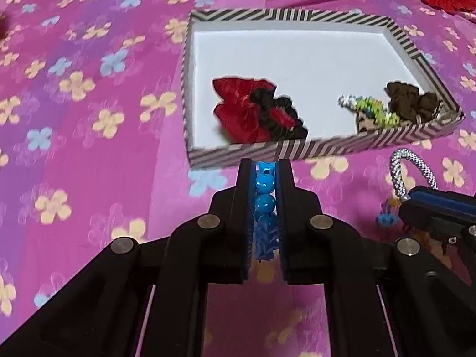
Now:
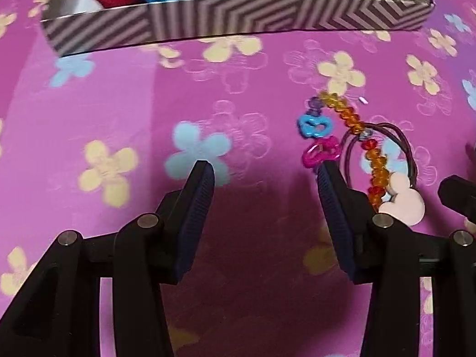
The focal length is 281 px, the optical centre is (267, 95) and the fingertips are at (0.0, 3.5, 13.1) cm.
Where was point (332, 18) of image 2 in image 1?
[394, 140]
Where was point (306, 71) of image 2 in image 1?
[378, 181]
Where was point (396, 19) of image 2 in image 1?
[436, 132]
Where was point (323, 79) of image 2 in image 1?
[389, 187]
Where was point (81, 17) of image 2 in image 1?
[225, 149]
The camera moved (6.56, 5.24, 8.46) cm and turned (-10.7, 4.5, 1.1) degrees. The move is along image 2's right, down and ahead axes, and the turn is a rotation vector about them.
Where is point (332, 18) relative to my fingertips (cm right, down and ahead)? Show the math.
Same point in image 1: (394, 140)
Lens distortion: too large to triangulate
Depth by eye ≈ 20.9 cm
Right of the camera ≈ 5.1 cm
Down from the camera ≈ -6.0 cm
From the fingertips = (right, down, depth) − fingertips = (5.1, -6.0, 20.9) − (0.0, 3.5, 13.1) = (5.1, -9.5, 7.8) cm
Between the fingers? no
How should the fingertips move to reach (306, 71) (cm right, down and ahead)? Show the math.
Same point in image 1: (378, 181)
Lens distortion: too large to triangulate
Depth by eye ≈ 19.5 cm
Right of the camera = (x − centre x) × depth ÷ focal length = (306 − 267) × 19.5 ÷ 281 = 2.7 cm
Down from the camera = (y − centre y) × depth ÷ focal length = (71 − 95) × 19.5 ÷ 281 = -1.7 cm
From the fingertips = (right, down, depth) − fingertips = (2.7, -1.7, 19.5) − (0.0, 3.5, 13.1) = (2.7, -5.2, 6.4) cm
Between the fingers? no
